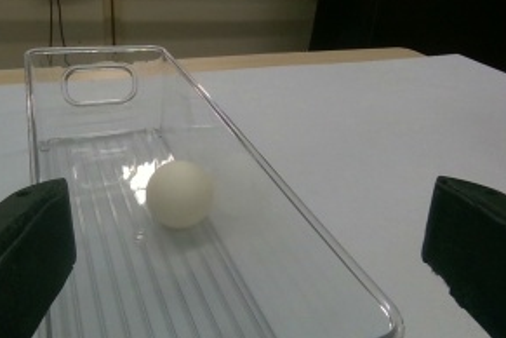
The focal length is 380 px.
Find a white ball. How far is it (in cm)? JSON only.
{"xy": [181, 183], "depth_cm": 22.2}
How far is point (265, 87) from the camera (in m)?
0.42
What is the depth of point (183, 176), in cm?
22.4
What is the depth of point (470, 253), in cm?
7.5
